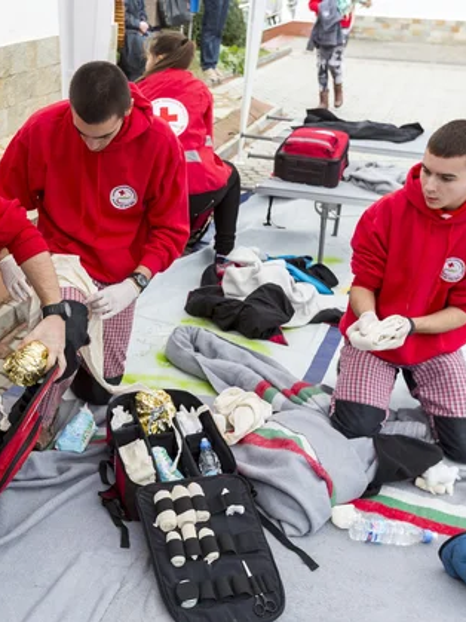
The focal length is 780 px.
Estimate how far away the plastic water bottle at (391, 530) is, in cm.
265.8
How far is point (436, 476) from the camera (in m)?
2.904
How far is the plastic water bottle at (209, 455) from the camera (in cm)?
279.7
